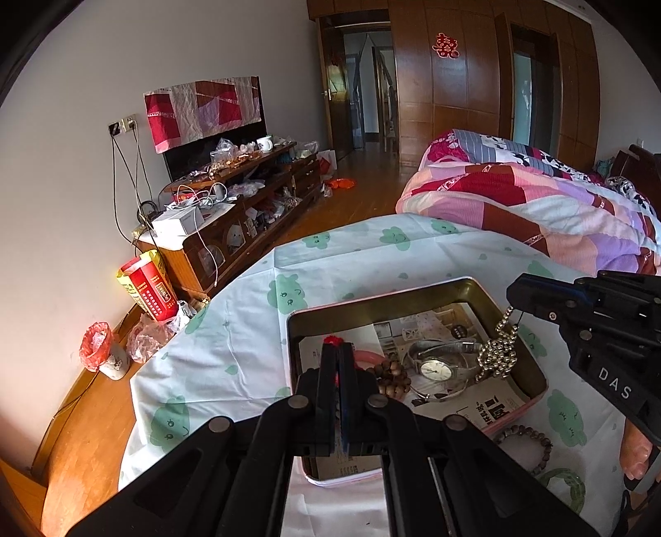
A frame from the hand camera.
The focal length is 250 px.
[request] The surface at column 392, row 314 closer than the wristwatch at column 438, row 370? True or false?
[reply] false
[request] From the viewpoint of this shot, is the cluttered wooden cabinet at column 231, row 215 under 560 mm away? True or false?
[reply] false
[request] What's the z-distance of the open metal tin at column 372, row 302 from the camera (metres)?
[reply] 0.238 m
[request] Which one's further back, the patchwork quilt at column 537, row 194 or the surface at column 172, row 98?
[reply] the surface at column 172, row 98
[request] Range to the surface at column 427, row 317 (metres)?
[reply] 0.263 m
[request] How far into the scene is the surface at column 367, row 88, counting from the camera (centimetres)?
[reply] 369.4 cm
